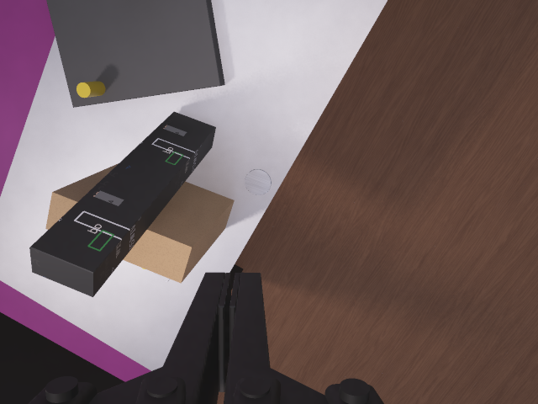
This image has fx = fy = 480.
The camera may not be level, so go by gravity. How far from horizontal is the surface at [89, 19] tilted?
0°
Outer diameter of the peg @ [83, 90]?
1.3 cm
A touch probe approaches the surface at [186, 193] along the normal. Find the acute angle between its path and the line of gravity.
90°
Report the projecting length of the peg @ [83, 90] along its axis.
2.6 cm
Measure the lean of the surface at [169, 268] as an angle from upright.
90°
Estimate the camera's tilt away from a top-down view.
20°
